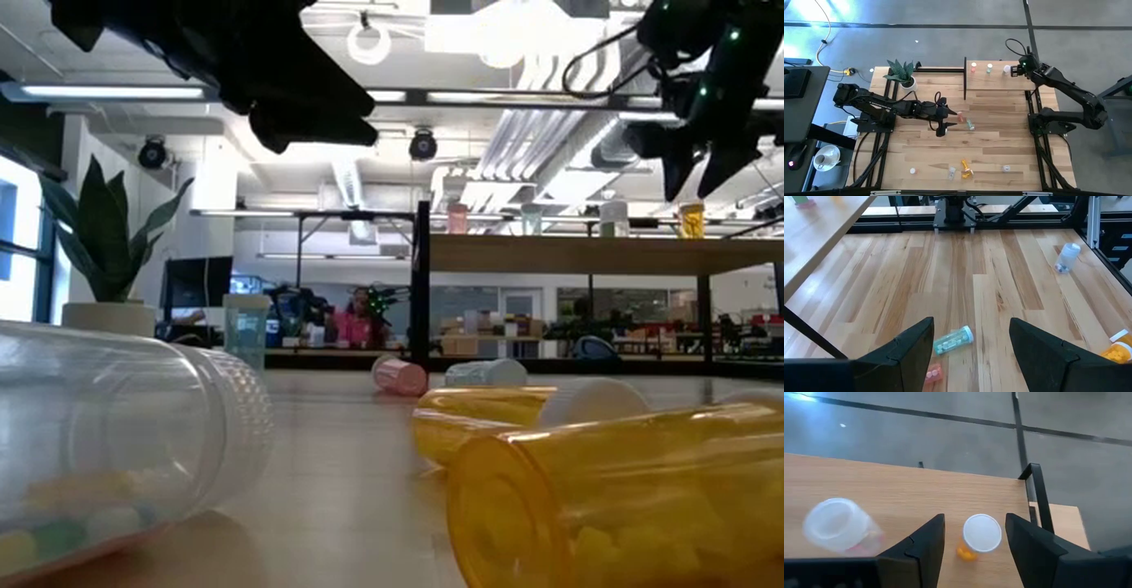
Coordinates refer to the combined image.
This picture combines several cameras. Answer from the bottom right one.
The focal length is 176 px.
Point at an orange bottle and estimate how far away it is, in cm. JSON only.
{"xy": [982, 534], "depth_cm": 11.5}
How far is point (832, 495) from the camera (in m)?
0.18
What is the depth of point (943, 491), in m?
0.20
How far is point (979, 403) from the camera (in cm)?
178.3
